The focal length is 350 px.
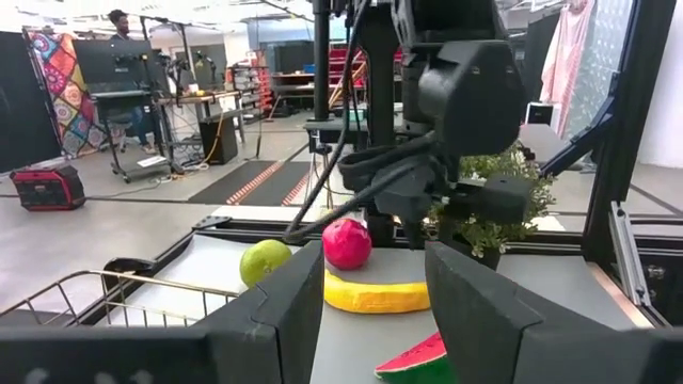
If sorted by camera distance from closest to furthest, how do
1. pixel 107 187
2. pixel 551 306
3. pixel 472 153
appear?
pixel 551 306 → pixel 472 153 → pixel 107 187

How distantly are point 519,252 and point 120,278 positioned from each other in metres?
0.643

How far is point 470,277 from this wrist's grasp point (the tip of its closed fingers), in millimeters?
36

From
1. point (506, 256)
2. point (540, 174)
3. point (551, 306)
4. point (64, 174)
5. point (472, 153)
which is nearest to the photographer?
point (551, 306)

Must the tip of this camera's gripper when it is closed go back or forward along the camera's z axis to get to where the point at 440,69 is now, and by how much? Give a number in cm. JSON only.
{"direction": "forward", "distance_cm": 13.6}

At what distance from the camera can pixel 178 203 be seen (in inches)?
123.20

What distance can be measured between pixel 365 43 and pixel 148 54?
4008mm

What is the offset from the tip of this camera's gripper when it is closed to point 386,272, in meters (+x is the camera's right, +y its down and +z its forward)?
(0.057, 0.103, 0.438)

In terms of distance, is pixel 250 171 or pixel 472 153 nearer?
pixel 472 153

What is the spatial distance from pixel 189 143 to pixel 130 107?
722 mm

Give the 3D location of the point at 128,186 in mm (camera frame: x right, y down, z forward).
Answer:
(-2279, -96, 3621)

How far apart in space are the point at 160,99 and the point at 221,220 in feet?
12.189

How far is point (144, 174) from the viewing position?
12.900 ft

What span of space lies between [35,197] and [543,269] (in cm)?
393.6

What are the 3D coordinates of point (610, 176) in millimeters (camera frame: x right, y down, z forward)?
(392, -28, 504)

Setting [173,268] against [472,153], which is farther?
[173,268]

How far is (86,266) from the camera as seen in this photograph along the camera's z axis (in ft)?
7.179

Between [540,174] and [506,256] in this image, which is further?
[506,256]

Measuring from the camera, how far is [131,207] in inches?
121.50

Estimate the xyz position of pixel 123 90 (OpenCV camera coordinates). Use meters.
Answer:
(-2.298, -1.092, 3.556)

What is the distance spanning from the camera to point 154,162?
387.4 cm

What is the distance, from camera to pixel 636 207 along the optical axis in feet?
8.433

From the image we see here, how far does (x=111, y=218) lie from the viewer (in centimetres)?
287.8

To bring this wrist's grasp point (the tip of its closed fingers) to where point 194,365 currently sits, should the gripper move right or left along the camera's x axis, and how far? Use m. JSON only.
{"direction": "left", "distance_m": 0.026}

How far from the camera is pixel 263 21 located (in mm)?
4953

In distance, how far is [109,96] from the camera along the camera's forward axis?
3.446 m

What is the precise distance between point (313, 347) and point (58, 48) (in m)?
5.398
